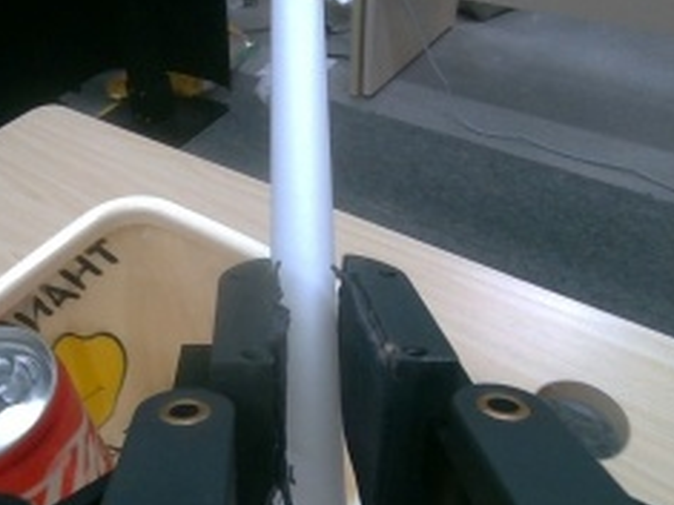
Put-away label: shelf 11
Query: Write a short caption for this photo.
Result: A dark gripper holds a white tube above a wooden table beside a bin and a red can.
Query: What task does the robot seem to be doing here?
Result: It seems to be holding a long white tube upright between its gripper fingers, over or near a bin on a table.
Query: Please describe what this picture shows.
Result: Two dark gripper fingers grasp a white tube in front of a light wood table, with a red drink can and a pale bin with a yellow print at the left and grey carpet beyond.
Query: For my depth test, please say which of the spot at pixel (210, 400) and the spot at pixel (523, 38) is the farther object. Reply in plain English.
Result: Looks like the spot at pixel (523, 38).
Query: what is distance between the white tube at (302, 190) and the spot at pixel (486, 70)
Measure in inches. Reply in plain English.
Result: It's about 76.0 inches.
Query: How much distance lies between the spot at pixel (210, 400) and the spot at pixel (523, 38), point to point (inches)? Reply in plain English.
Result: Close to 86.1 inches.
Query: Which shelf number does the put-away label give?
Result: The label gives shelf 11.
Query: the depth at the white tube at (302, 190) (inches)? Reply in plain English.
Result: 4.2 inches, roughly.
